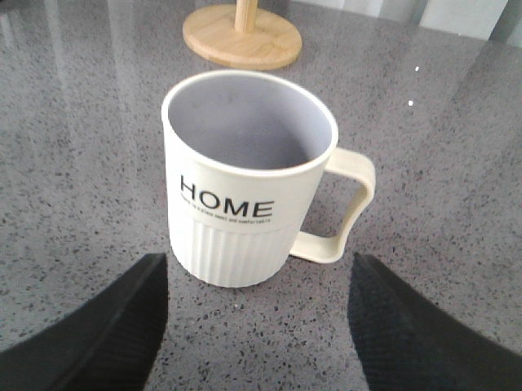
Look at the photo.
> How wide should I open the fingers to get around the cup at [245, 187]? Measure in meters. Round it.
Approximately 0.10 m.
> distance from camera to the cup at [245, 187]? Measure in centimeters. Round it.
Depth: 17 cm.
